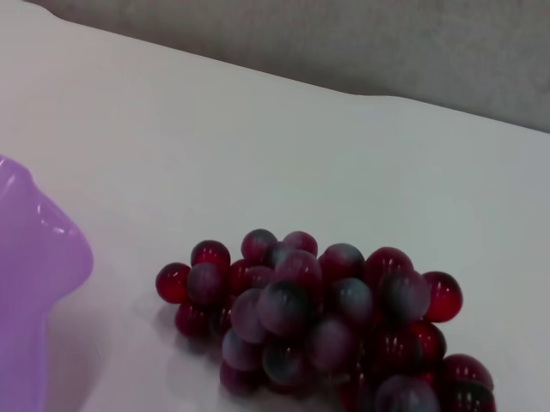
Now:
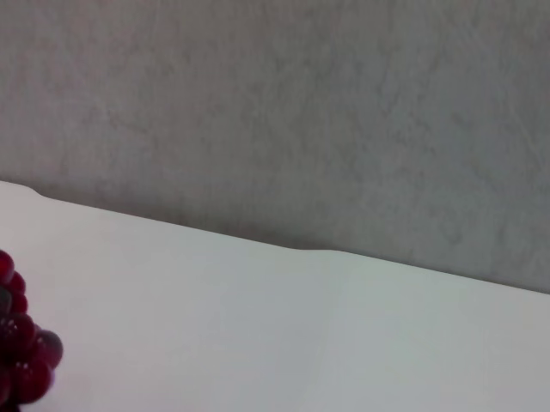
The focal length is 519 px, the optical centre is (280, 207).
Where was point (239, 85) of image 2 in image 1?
out of view
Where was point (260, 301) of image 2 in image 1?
[316, 158]
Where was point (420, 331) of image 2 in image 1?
[500, 200]
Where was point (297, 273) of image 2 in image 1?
[355, 124]
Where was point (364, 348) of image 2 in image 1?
[438, 218]
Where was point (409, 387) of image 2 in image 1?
[492, 268]
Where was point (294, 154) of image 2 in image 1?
out of view
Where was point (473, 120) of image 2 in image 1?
out of view
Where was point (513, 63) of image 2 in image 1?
out of view
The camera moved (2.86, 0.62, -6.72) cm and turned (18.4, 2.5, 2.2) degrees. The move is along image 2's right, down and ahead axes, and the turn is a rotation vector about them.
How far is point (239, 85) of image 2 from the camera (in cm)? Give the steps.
Same point in image 1: out of view, so can't triangulate
Estimated depth ~ 57.2 cm
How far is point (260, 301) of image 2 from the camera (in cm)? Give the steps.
Same point in image 1: (316, 158)
Lens distortion: small
Corrected for the turn = (316, 158) rotated by (-18.4, -2.5, -2.2) degrees = (295, 326)
Shift in x = 295 - 260 = 35 px
Pixels from centre = 295 - 280 = 15 px
Depth = (focal length * move right - pixels from centre * move ahead) / shift = (519 * 2.86 - 15 * (-6.72)) / 35 = (1484.34 - (-100.8)) / 35 = 1585.14 / 35 = 45.3 cm
